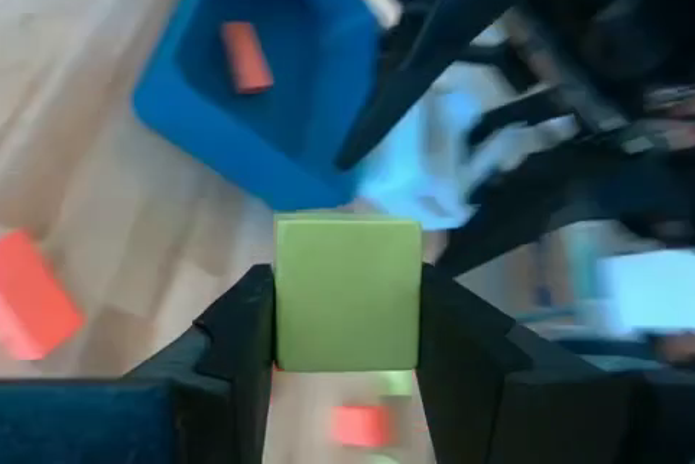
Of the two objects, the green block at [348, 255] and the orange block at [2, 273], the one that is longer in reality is the orange block.
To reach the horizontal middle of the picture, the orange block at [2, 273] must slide right.
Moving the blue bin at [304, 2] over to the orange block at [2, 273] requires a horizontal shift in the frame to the left.
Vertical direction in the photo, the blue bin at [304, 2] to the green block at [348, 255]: down.
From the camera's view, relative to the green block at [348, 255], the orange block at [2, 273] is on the left.
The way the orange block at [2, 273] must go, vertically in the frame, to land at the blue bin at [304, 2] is up.
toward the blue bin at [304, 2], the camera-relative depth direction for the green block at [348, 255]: farther
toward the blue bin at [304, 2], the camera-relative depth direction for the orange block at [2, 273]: farther
